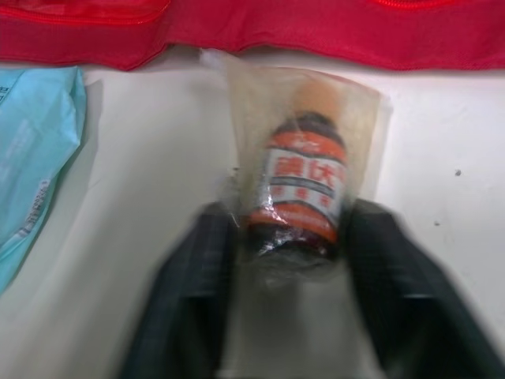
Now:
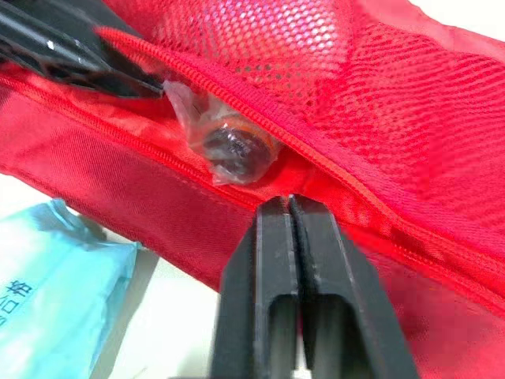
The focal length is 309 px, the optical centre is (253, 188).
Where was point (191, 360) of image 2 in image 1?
[121, 176]
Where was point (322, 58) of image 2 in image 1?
out of view
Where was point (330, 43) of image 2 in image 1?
out of view
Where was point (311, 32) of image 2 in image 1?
out of view
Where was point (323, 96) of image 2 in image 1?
out of view
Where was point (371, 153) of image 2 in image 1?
out of view
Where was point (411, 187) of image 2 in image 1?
out of view
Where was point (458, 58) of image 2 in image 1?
out of view
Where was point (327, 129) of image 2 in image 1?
out of view
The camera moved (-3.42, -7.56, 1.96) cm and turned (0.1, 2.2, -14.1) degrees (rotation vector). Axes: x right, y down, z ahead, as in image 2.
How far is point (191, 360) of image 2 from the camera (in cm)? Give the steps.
In image 1: (121, 176)
Lens distortion: small
Corrected for the turn = (121, 176) rotated by (-0.1, -2.2, 14.1) degrees = (114, 143)
Disparity in y = 143 - 360 = -217 px
Pixels from centre = 143 - 188 = -45 px
Depth = (focal length * move down - pixels from centre * move ahead) / disparity = (309 * (-7.56) - (-45) * 1.96) / (-217) = (-2336.04 - (-88.2)) / (-217) = -2247.84 / (-217) = 10.4 cm
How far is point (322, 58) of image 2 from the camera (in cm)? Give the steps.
In image 1: out of view, so can't triangulate
Depth: about 12.5 cm
